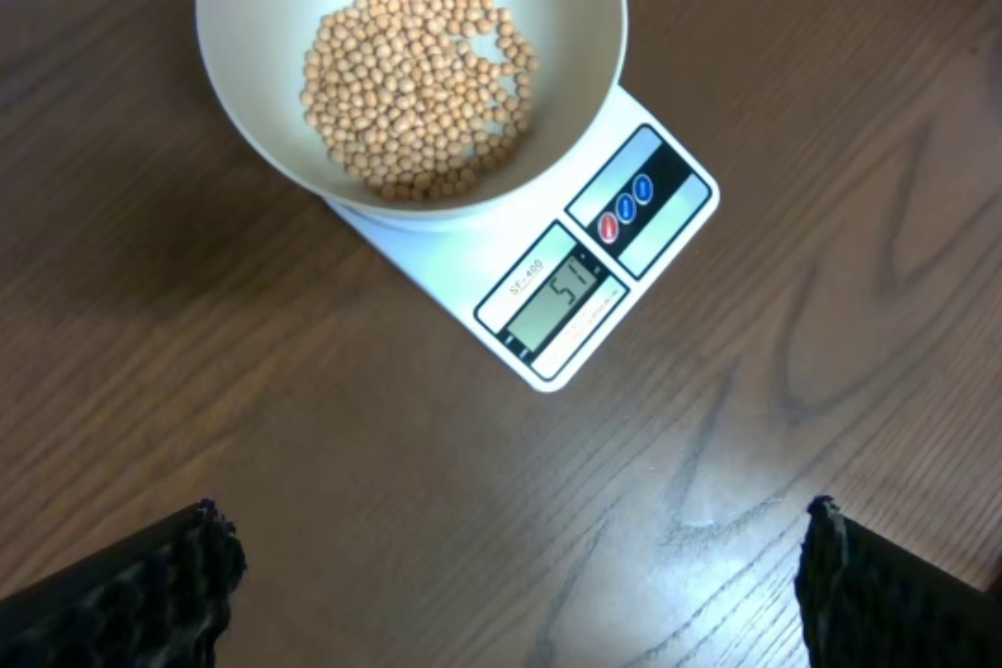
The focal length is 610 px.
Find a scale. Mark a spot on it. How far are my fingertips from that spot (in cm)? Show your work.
Where the fingertips would meet: pixel (517, 548), depth ≈ 9.5 cm
Scale: pixel (542, 275), depth ≈ 31.4 cm
Forward = object depth - fingertip depth = 31.4 - 9.5 = 21.9 cm
Right of the fingertips ≈ 1.1 cm
Down from the fingertips ≈ -6.5 cm
Distance = √(forward² + right² + down²) = √(21.9² + 1.1² + (-6.5)²) = 22.9 cm
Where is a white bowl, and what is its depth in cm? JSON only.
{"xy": [256, 34], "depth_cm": 25.4}
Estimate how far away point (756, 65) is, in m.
0.356
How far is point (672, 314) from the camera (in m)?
0.340
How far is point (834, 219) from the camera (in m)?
0.353
